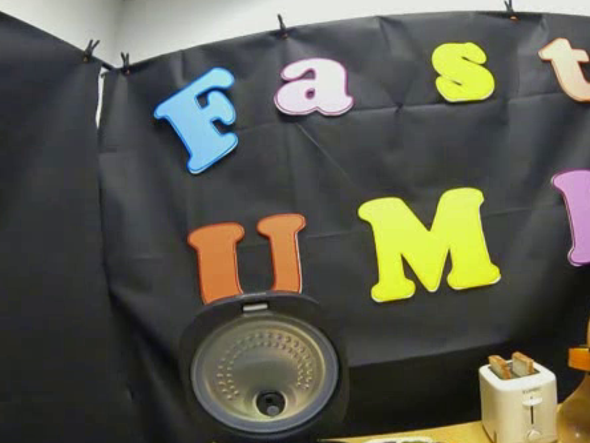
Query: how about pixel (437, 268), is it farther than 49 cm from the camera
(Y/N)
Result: Y
